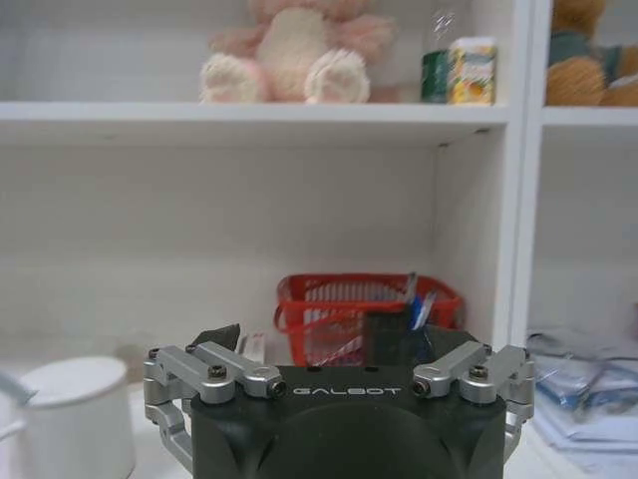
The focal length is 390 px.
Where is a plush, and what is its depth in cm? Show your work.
Pixel: (309, 50)
Opposite edges: (213, 51), (385, 51)
Apparent size = 385 - 213 = 172 px
Physical size: about 23.0 cm
Depth = focal length * physical size / apparent size = 390 * 23.0 / 172 = 52.2 cm
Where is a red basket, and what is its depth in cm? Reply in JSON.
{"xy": [322, 308], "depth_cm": 48.4}
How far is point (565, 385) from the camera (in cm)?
44.3
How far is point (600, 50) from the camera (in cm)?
53.5
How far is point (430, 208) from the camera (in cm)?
65.3
